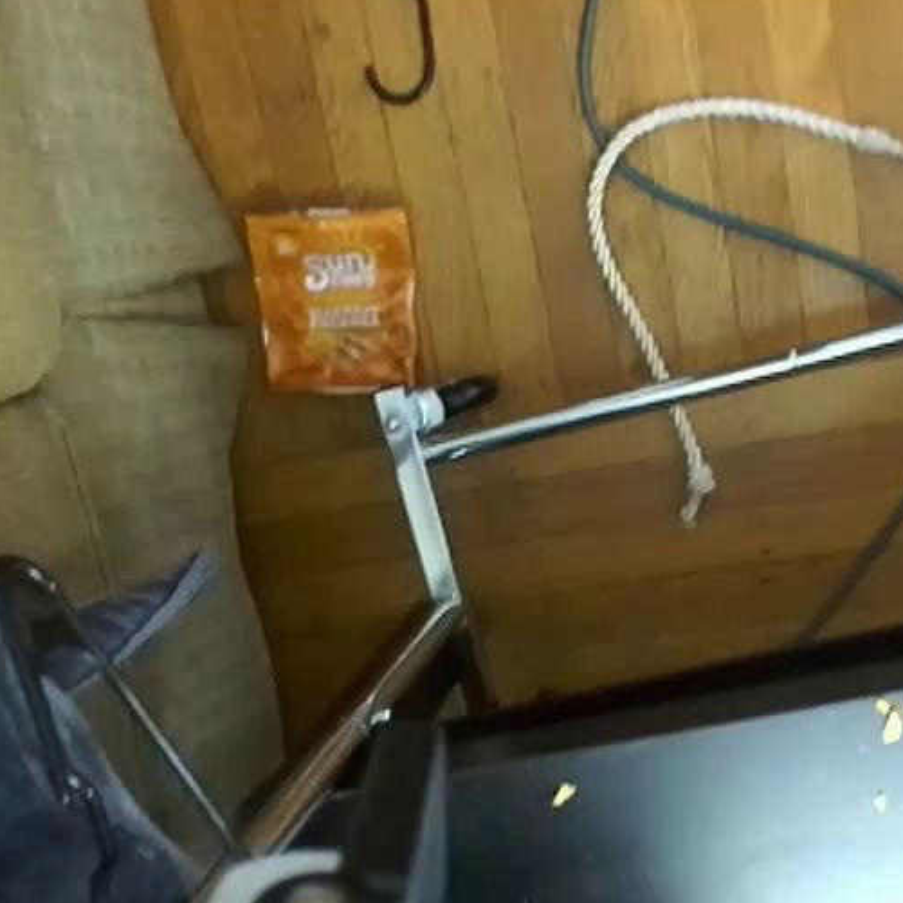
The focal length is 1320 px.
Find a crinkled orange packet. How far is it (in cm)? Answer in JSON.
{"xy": [334, 274], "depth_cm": 112.9}
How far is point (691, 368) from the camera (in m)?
1.11
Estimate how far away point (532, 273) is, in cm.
111.0
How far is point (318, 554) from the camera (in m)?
1.22
